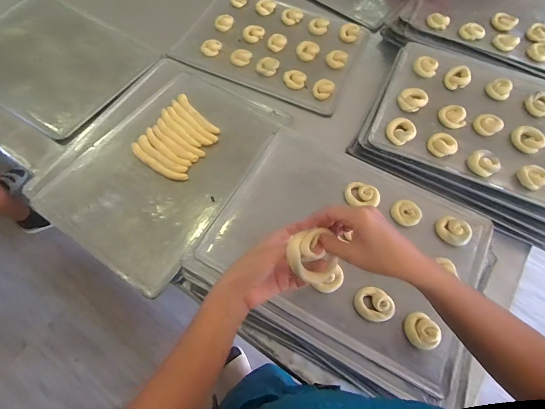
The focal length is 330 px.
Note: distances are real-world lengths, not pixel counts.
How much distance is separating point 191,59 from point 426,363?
83.0 centimetres

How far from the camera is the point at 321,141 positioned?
0.744 m

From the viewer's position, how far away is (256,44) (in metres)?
0.893

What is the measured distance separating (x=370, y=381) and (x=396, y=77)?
0.630 meters

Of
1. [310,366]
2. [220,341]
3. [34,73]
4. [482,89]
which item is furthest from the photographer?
[34,73]

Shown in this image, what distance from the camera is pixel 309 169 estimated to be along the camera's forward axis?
0.683 meters

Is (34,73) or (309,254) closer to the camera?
(309,254)

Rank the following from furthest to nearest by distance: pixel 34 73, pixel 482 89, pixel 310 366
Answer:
pixel 34 73 → pixel 482 89 → pixel 310 366

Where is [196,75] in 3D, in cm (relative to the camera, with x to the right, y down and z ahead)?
(-18.8, -32.2, 82.5)

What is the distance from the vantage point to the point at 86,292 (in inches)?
53.89

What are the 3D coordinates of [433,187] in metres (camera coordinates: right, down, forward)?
(0.325, -0.035, 0.673)

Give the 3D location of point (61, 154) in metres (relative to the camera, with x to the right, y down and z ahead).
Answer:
(-0.447, -0.106, 0.710)

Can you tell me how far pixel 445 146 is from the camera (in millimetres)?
656

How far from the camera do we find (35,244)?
1.447 meters

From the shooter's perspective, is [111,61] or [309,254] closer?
[309,254]

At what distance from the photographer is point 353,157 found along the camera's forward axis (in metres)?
0.708

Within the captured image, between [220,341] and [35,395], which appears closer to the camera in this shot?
[220,341]

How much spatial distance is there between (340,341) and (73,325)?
1.296m

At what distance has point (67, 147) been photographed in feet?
2.362

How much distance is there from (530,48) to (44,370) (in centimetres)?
193.1

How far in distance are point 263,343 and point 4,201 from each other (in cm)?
121.4

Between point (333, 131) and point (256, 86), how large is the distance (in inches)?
8.90

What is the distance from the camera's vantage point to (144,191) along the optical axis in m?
0.688
